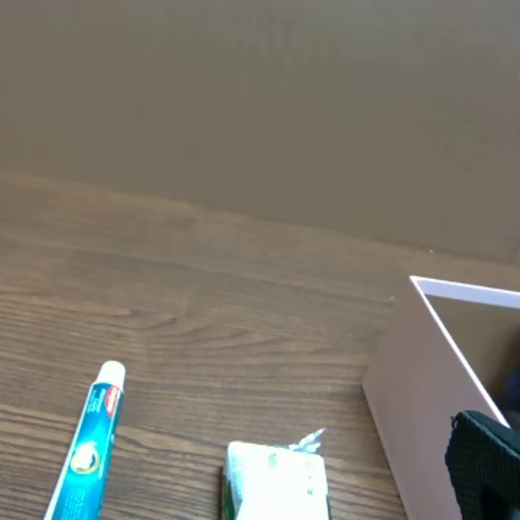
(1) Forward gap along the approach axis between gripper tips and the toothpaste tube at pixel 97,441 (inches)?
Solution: 5 inches
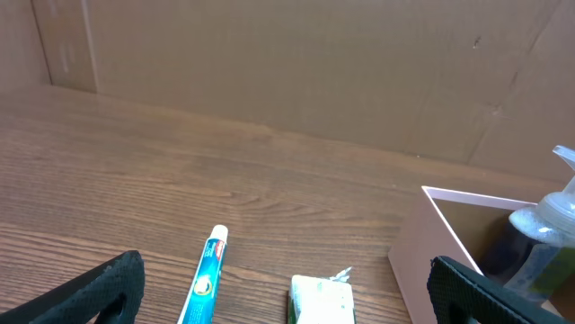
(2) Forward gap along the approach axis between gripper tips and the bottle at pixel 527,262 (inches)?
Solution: 5 inches
